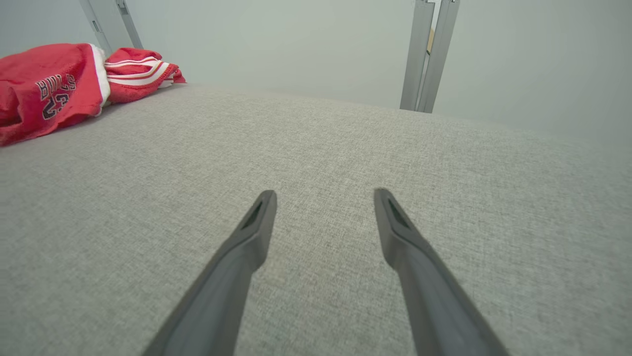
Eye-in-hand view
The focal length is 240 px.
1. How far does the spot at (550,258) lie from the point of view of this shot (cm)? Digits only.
12.1
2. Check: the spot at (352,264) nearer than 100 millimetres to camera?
no
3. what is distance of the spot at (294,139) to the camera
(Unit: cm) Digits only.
23.1
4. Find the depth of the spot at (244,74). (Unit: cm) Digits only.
75.3
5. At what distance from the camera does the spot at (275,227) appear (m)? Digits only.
0.146
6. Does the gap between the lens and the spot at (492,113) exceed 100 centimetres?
no
